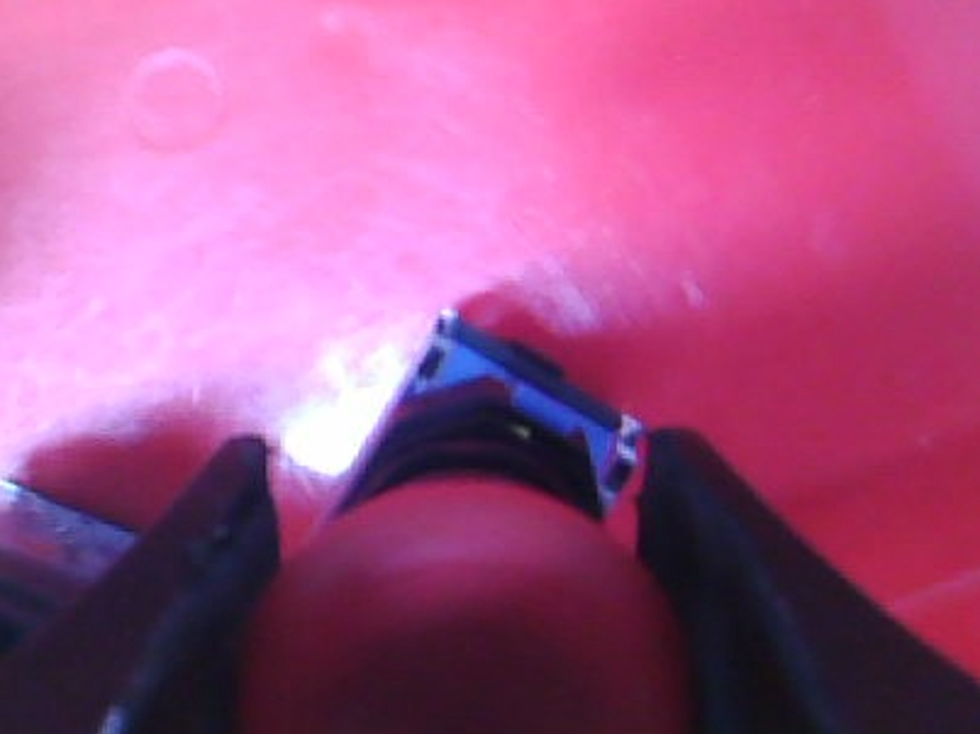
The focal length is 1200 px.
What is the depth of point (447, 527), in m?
0.09
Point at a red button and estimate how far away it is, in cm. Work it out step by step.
Location: (469, 659)
Edges: (249, 647), (681, 647)
Apparent span = 681 − 249 = 432 px
Physical span ≈ 3.3 cm
Depth = focal length × physical span ÷ apparent span = 1200 × 3.3 ÷ 432 = 9.2 cm
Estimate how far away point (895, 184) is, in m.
0.17
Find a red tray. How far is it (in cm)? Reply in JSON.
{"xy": [488, 13], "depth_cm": 18.1}
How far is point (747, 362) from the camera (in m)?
0.17
